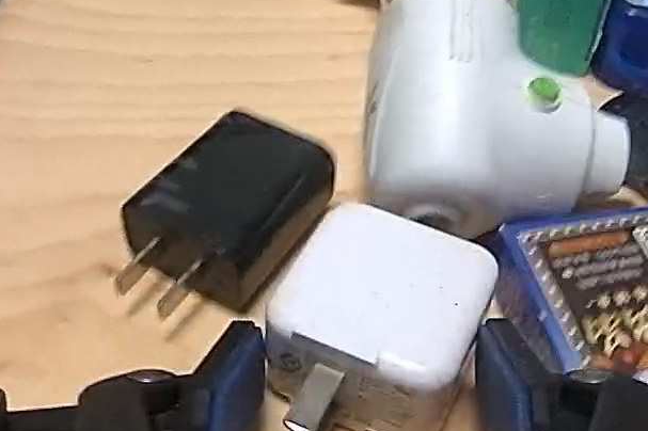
Quick one: depth of the white charger plug located at 377,307 in cm?

15 cm.

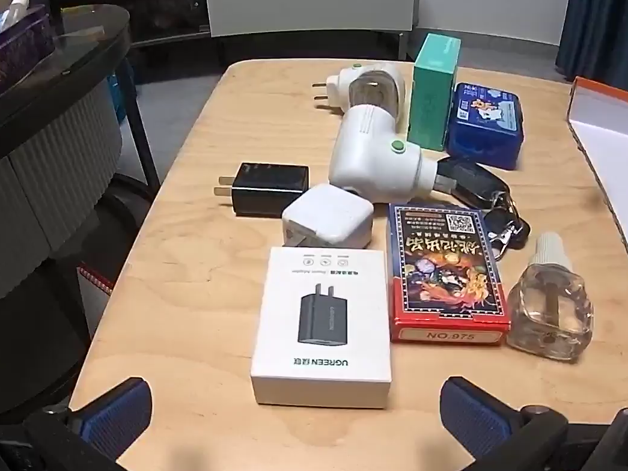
Quick one: depth of the white charger plug located at 327,217 in cm?

24 cm.

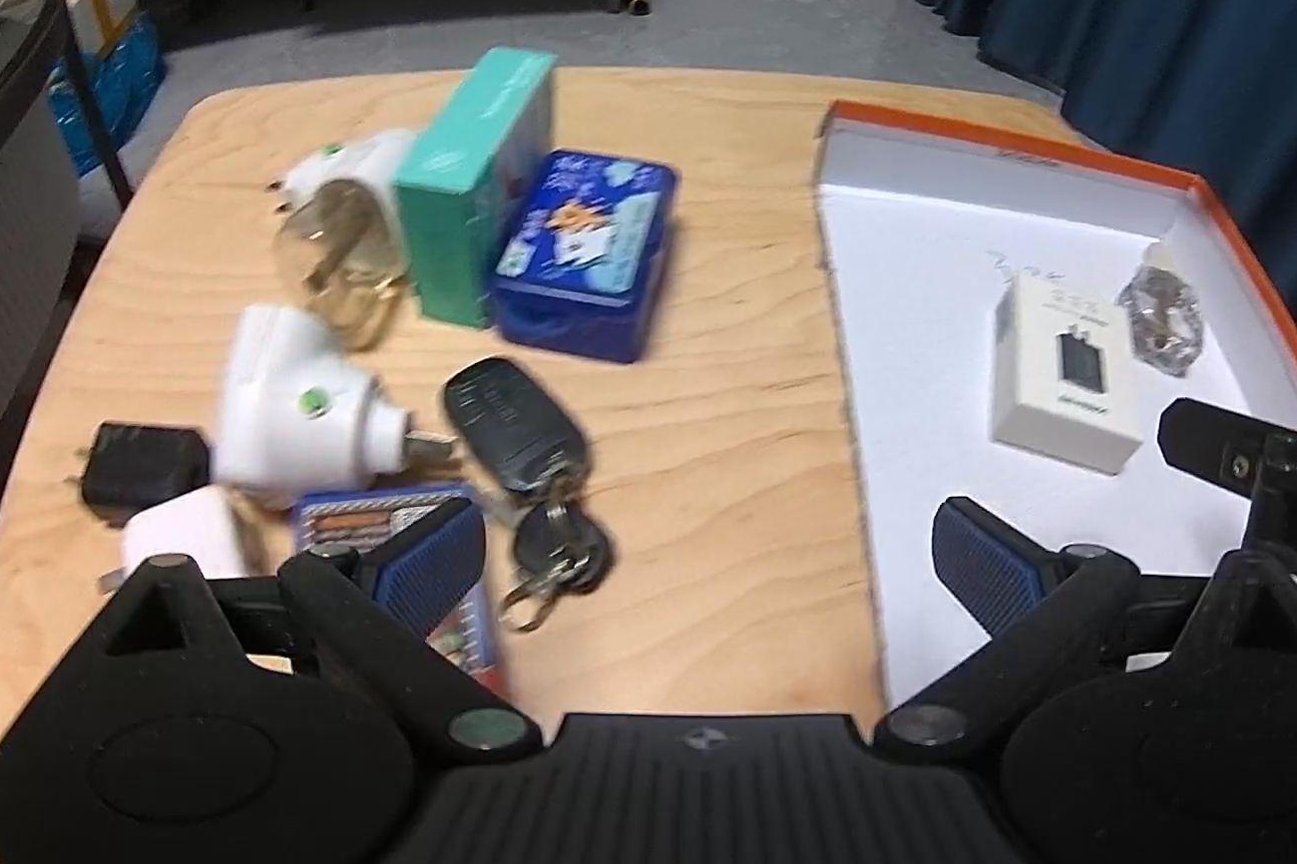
Quick one: depth of the blue tissue pack located at 578,269 in cm?

26 cm.

